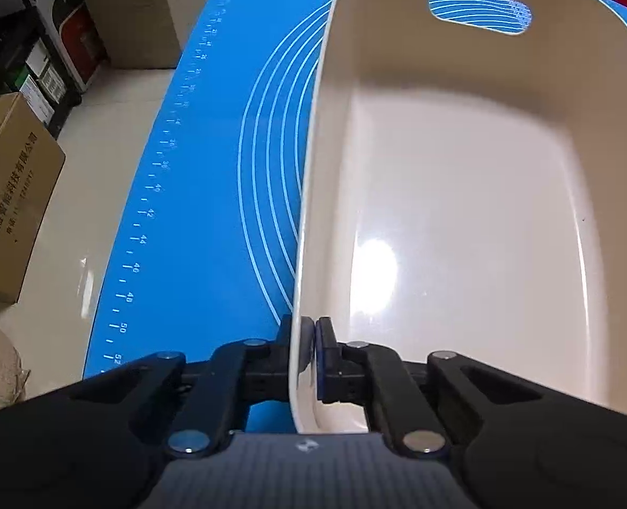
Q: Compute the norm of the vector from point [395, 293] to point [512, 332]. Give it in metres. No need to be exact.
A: 0.08m
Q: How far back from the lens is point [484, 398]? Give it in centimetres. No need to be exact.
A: 7cm
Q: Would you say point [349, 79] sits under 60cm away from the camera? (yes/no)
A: Yes
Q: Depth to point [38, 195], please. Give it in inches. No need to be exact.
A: 28in
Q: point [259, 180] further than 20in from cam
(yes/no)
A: No
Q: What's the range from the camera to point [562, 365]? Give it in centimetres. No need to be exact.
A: 20cm
